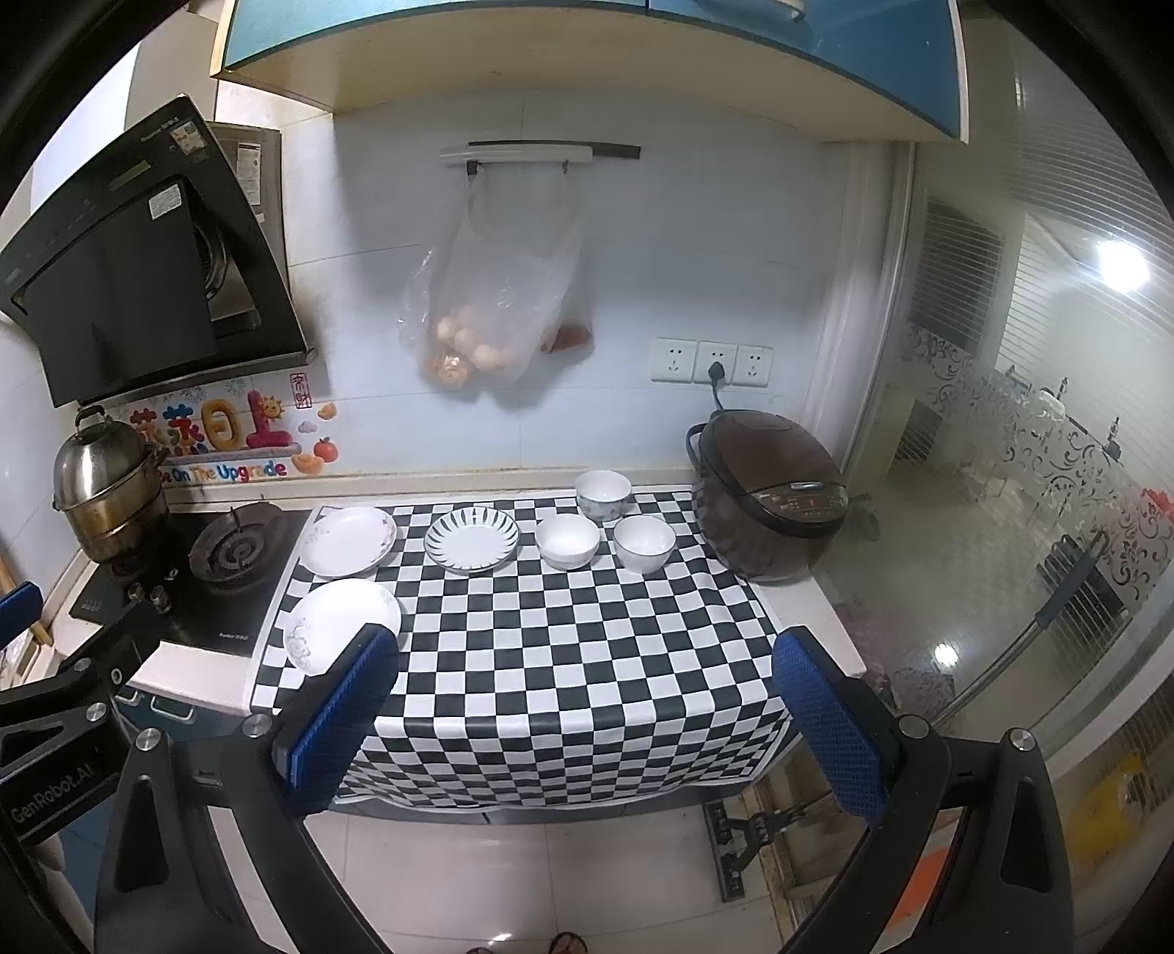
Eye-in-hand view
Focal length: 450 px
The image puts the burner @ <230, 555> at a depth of 712 millimetres.
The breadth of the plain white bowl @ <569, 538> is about 117 millimetres.
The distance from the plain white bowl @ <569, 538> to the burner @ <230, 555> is 716 millimetres.
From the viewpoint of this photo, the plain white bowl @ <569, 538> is 834 millimetres away.
